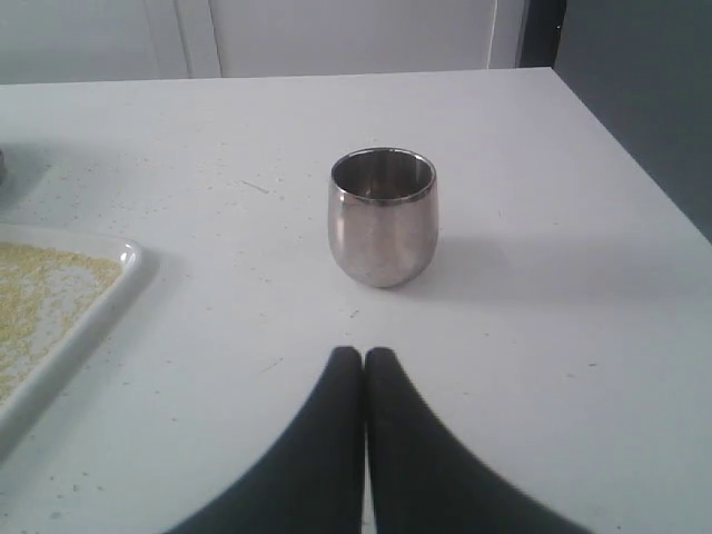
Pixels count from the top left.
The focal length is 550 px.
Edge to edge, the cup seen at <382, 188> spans 2.7 in.
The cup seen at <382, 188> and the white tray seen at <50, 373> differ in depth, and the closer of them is the white tray.
